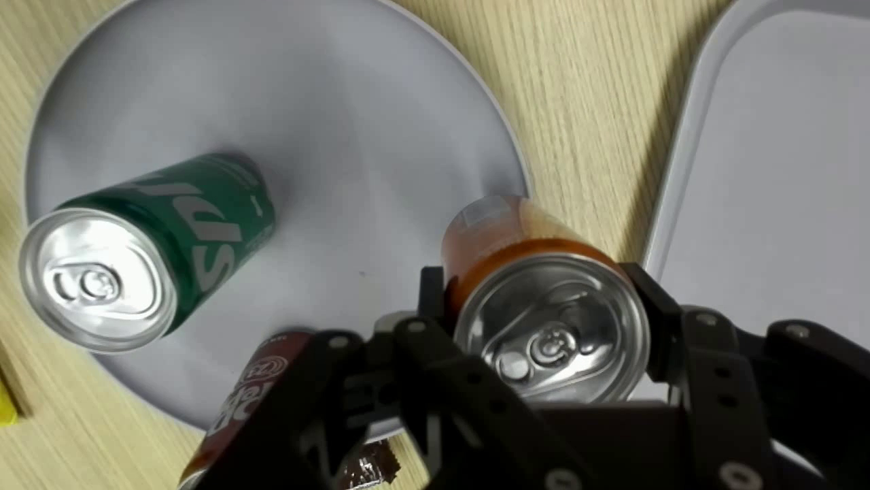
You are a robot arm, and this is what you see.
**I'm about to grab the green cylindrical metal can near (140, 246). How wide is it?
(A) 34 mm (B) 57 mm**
B

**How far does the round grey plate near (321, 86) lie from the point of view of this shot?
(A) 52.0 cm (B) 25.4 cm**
B

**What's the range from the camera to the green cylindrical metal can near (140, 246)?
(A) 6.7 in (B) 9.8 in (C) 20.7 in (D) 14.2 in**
A

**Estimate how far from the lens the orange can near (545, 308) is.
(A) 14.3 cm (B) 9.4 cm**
A

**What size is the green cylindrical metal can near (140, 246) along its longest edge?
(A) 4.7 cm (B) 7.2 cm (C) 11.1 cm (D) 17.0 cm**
C

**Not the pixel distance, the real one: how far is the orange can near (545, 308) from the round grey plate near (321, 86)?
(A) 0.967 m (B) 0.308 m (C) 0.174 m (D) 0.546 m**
C

